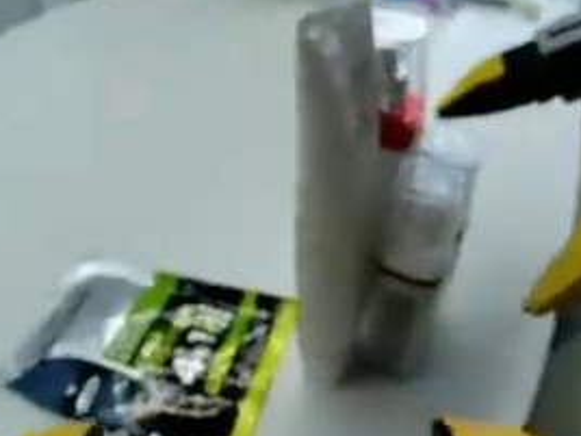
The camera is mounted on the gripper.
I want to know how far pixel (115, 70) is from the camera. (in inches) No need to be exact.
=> approximately 23 inches
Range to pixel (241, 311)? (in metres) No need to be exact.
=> approximately 0.27 metres
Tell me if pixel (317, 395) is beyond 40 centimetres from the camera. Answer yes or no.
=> no
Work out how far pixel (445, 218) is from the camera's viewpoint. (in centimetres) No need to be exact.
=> approximately 17 centimetres
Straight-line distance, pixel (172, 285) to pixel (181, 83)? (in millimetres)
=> approximately 325 millimetres
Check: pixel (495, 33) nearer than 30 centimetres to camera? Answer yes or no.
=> no
